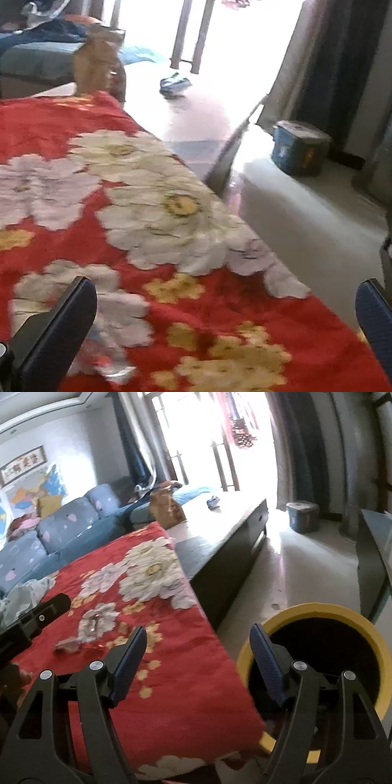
<question>closer one? the crumpled silvery wrapper located at (110, 357) / the spot at pixel (266, 86)</question>
<answer>crumpled silvery wrapper located at (110, 357)</answer>
<question>The blue bucket located at (299, 148) vs the spot at pixel (239, 29), which is nearer the lens?</question>
<answer>blue bucket located at (299, 148)</answer>
<question>How far is the spot at pixel (55, 196) from me, looking through this camera in cm? Number only.</question>
<answer>34.1</answer>
<question>Tell me the distance between the camera and the spot at pixel (206, 123). In cm, please. Number only.</question>
<answer>106.2</answer>
